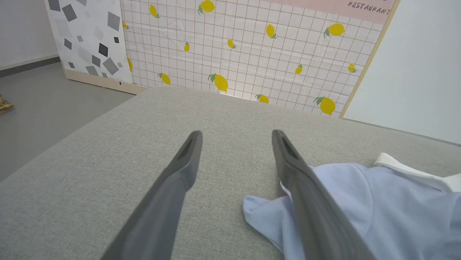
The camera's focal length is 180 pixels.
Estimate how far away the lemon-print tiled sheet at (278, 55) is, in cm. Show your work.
Actual size ~ 122.9 cm
Edge pixels: (124, 31), (363, 69)
Size in the image = sqrt((363 - 124)**2 + (69 - 31)**2) = 242 px
Distance = focal length * actual size / size in the image = 180 * 122.9 / 242 = 91.4 cm
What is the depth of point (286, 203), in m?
0.197
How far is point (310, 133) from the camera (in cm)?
35.5
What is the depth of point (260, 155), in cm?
27.8
